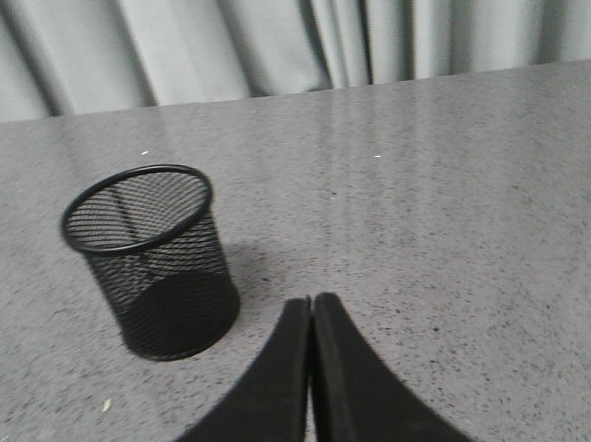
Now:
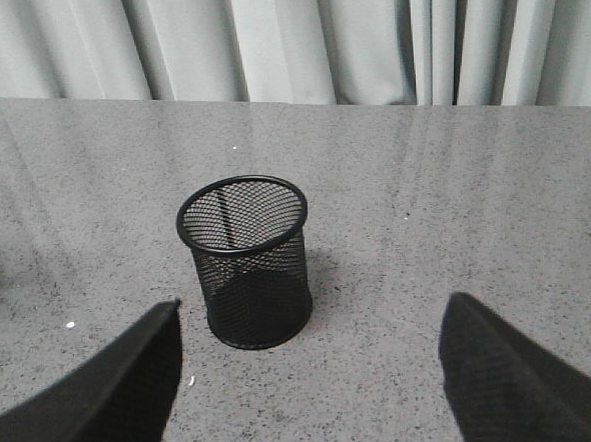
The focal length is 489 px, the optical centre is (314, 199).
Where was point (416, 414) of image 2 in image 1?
hidden
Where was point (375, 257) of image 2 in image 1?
[303, 241]
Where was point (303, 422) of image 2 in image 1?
hidden
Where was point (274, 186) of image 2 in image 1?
[176, 175]
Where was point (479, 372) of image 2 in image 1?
on the gripper
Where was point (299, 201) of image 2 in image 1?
[204, 186]
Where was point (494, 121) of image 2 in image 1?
[410, 94]
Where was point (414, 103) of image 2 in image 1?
[329, 87]
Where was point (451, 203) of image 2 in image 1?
[376, 177]
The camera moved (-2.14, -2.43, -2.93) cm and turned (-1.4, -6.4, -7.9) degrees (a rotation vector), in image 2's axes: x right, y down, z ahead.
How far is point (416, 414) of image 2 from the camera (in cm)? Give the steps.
In image 1: hidden, so can't triangulate
Depth by eye ≈ 30.5 cm
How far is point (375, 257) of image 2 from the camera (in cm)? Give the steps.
In image 1: (303, 241)
Lens distortion: small
With the camera's turn undone = (303, 241) rotated by (1.4, 6.4, 7.9) degrees = (353, 231)
Shift in y = 231 - 257 = -26 px
Pixels from centre = 231 - 199 = 32 px
Depth = (focal length · move down - pixels from centre · move ahead) / shift = (489 · (-2.43) - 32 · (-2.93)) / (-26) = (-1188.27 - (-93.76)) / (-26) = -1094.51 / (-26) = 42.1 cm
